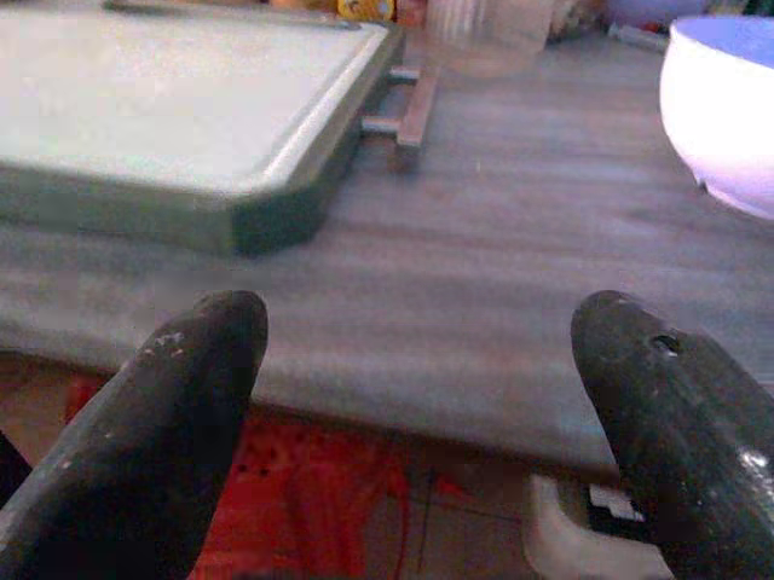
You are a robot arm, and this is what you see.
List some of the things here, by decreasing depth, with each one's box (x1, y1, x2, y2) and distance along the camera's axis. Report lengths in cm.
1. clear plastic cup: [426, 0, 553, 77]; 34.1 cm
2. green tray: [0, 0, 404, 255]; 20.3 cm
3. white bowl: [660, 17, 774, 219]; 19.0 cm

